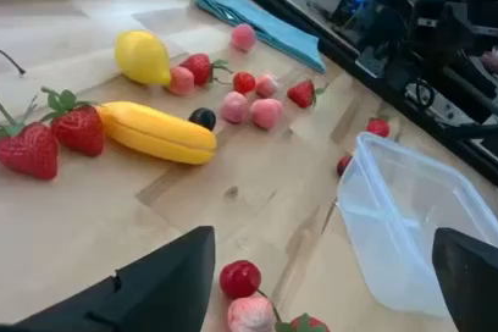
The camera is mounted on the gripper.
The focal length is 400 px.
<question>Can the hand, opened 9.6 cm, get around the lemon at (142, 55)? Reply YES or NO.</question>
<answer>YES</answer>
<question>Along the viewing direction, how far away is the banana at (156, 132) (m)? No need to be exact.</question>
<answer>0.33</answer>
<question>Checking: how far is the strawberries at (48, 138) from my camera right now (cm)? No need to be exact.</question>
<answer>28</answer>
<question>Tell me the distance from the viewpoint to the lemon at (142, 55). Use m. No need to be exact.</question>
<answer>0.40</answer>
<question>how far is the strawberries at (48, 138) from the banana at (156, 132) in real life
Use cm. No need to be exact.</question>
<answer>8</answer>
